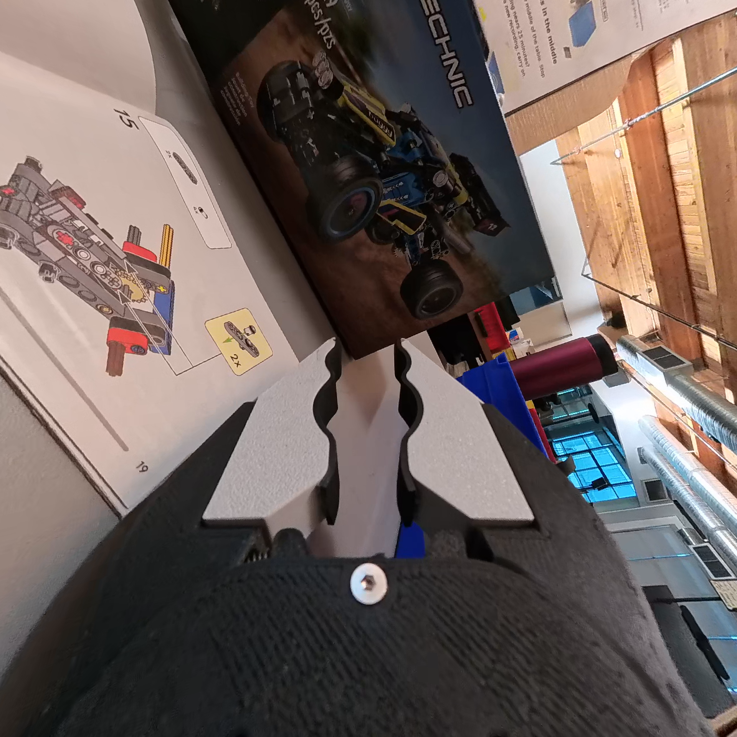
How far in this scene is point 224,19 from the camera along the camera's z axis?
0.172 m

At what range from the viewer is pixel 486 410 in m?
0.091

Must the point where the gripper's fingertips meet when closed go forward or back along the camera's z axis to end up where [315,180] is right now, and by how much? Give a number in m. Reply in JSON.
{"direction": "forward", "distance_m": 0.037}

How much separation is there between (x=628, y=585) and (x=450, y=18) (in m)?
0.226

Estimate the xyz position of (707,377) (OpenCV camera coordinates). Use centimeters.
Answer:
(463.7, 12.9, 422.8)

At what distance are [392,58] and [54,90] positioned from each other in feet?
0.477

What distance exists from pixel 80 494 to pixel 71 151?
106 mm

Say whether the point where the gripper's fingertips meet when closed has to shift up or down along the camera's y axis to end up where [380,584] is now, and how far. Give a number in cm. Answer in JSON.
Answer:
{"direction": "down", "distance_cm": 5.0}

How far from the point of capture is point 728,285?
3370 millimetres

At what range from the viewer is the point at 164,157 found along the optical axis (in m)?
0.131

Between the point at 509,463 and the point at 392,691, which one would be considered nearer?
the point at 392,691

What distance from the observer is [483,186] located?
170 millimetres

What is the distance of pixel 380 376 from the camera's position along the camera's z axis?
0.911 ft

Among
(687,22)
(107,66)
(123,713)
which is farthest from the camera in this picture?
(687,22)

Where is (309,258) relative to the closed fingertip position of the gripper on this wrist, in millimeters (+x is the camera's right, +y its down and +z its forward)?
(-40, -60, 57)

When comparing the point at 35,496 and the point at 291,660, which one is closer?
the point at 291,660

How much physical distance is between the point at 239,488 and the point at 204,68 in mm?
246

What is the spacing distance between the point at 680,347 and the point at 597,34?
6.376m

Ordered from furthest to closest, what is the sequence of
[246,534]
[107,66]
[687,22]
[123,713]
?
[687,22]
[107,66]
[246,534]
[123,713]

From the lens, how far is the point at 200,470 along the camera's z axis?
0.072 meters

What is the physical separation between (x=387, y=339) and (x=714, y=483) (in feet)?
21.481

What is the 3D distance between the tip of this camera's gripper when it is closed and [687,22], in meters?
0.439

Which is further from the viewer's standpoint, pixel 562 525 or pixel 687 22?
pixel 687 22

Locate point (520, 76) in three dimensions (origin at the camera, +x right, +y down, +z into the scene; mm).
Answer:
(128, -246, 261)

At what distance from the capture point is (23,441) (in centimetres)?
7.1

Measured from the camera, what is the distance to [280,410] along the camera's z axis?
0.090 meters

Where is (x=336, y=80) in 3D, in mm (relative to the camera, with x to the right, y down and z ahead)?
(-17, -156, 168)
